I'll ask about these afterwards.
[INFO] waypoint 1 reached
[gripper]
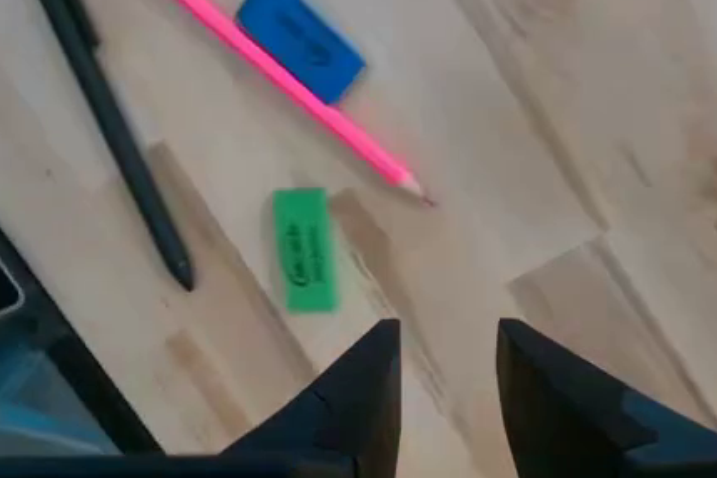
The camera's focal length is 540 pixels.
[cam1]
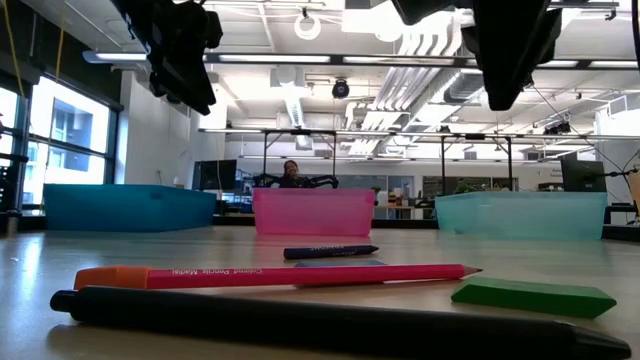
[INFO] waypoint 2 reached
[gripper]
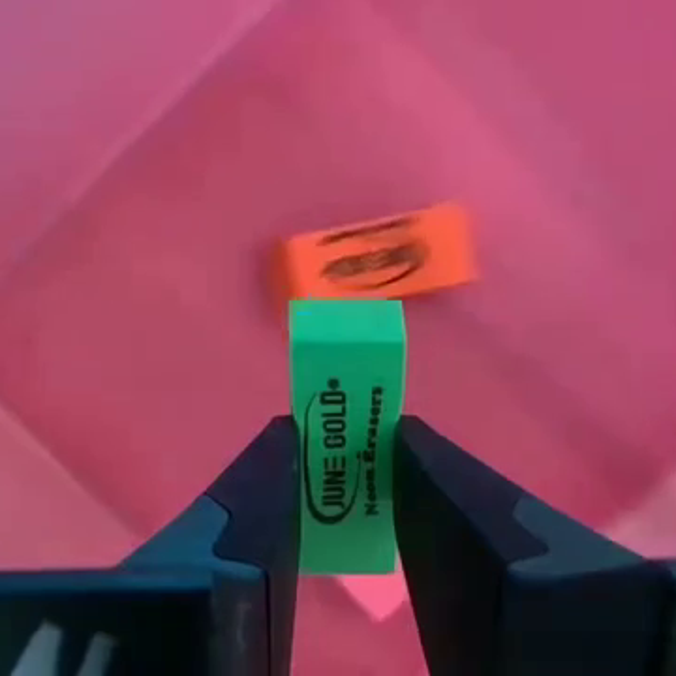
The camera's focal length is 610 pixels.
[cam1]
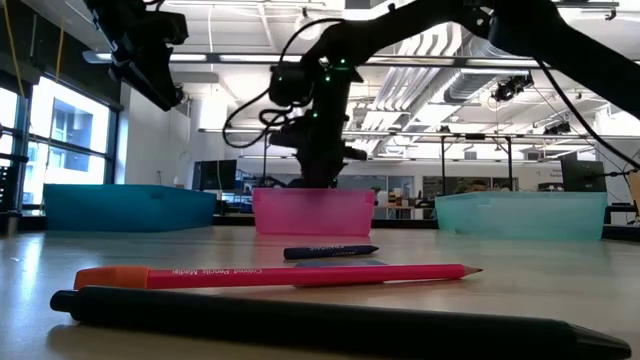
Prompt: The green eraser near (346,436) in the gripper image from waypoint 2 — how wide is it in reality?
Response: It's about 0.015m across.

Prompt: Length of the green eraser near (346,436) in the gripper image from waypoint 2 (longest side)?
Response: Roughly 0.047m at its longest.

